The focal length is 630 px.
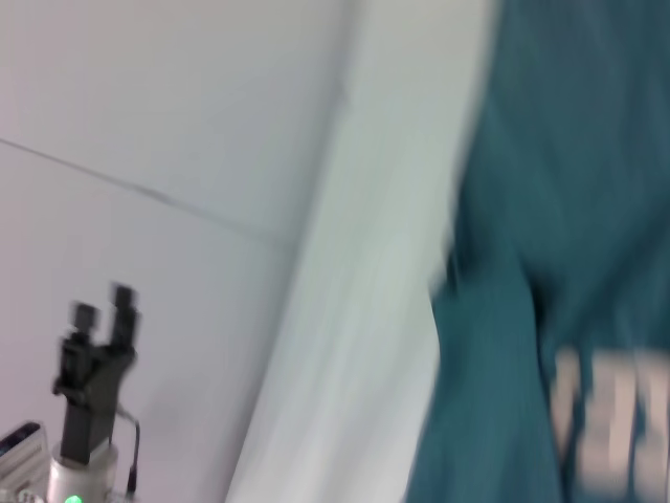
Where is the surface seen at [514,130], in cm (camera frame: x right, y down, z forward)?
(13.2, -9.5, 48.8)

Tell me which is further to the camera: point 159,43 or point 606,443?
point 159,43

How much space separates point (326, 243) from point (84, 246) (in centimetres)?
30.9

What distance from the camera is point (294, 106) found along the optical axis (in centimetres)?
92.0

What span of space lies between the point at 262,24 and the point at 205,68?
10.3cm

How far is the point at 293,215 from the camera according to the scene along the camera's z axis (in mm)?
935

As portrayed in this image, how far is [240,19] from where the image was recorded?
0.871 metres

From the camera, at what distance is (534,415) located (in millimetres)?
378

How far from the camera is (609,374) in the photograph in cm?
35.5

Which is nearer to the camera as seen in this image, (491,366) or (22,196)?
(491,366)

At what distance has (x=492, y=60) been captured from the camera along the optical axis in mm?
541

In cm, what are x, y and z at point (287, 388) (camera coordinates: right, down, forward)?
(-6.6, 16.4, 78.1)

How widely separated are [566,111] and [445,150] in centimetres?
16.8

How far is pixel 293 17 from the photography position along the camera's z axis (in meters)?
0.903

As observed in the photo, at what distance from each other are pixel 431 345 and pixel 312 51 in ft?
1.805

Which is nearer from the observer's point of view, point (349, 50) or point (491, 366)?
point (491, 366)

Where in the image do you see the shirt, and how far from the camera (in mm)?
[565, 210], 418 mm

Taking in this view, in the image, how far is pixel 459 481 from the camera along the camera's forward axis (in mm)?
423
